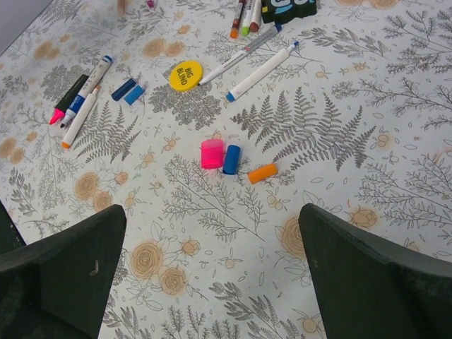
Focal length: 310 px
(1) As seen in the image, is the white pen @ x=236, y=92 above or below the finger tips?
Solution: In the image, the white pen @ x=236, y=92 is above the finger tips.
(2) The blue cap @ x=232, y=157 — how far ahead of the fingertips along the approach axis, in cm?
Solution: The axial distance from the jaws to the blue cap @ x=232, y=157 is 14.7 cm.
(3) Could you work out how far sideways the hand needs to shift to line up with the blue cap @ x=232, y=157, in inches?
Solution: The off-center distance of the blue cap @ x=232, y=157 from the gripper centerline is 0.8 in right.
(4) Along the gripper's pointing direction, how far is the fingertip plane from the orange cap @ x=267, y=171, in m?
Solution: Along where the gripper points, the separation between its tips and the orange cap @ x=267, y=171 is 0.125 m.
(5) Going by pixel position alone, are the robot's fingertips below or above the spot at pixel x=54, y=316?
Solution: The robot's fingertips appear above the spot at pixel x=54, y=316 in the photo.
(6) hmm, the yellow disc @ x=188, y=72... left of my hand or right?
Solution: To center on the yellow disc @ x=188, y=72, the arm must translate left.
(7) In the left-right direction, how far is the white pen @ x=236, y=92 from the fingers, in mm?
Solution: Measured left/right from the fingertips, the white pen @ x=236, y=92 sits 28 mm right.
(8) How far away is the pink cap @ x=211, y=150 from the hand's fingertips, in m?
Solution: Measured at the fingertips, my distance to the pink cap @ x=211, y=150 is 0.203 m.
